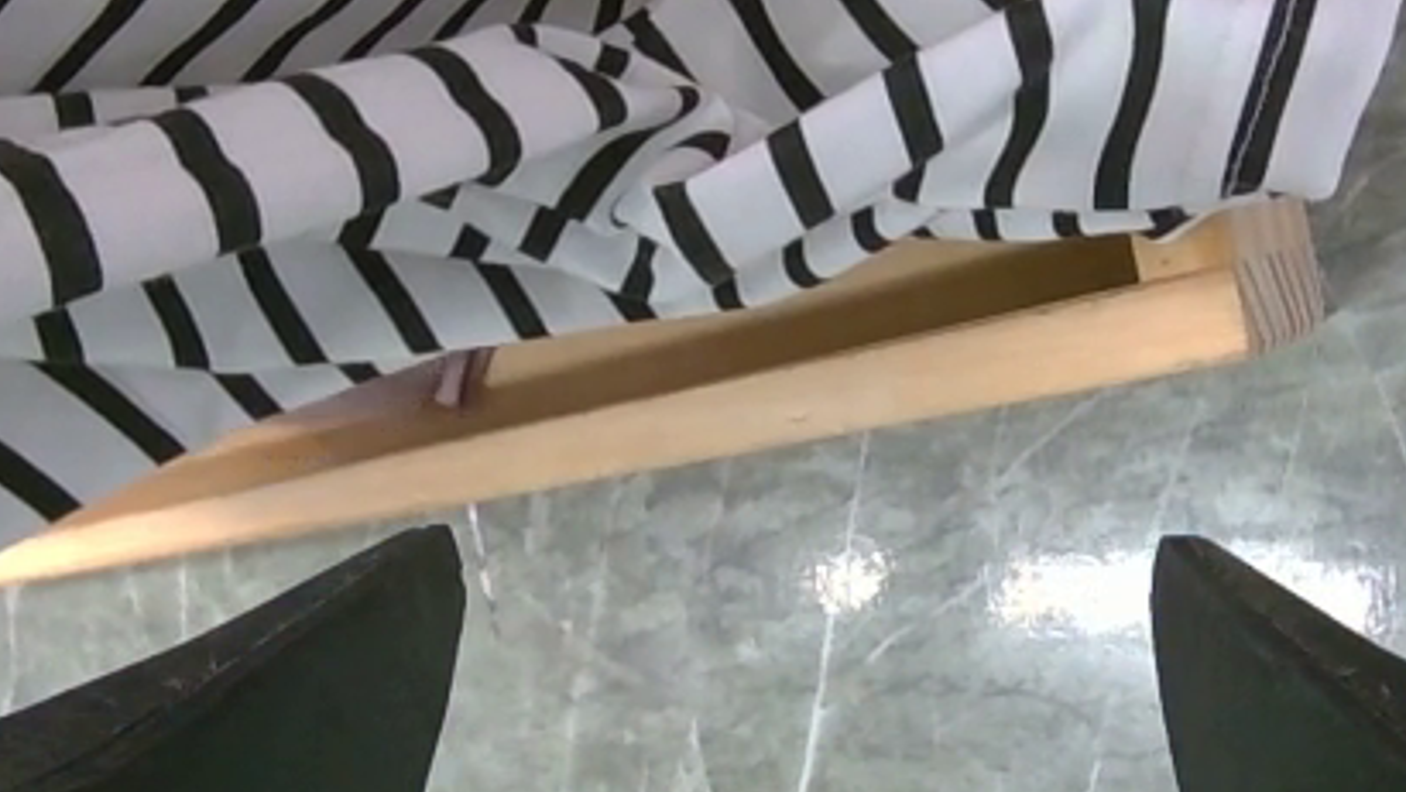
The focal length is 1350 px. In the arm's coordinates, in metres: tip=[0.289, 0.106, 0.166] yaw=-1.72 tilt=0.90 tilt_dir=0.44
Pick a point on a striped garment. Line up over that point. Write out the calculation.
Striped garment: pixel (138, 66)
Where the gripper would land: (1263, 379)
Error right in the image ≈ -0.084 m
Error up in the image ≈ 0.055 m
Image right, in the arm's axes = (cos(yaw), sin(yaw)) = (cos(-1.72), sin(-1.72)) = (-0.149, -0.989)
Image up, in the arm's axes = (-sin(yaw), cos(yaw)) = (0.989, -0.149)
Move = error right · image right + error up · image up = -0.084 · (-0.149, -0.989) + 0.055 · (0.989, -0.149) = (0.067, 0.075) m
Goal = tip + move = (0.289, 0.106) + (0.067, 0.075) = (0.356, 0.181) m
Distance to move = √(0.067² + 0.075²) = 0.101 m
Lined up already (within 0.02 m)? 0.101 ≥ 0.02, so no
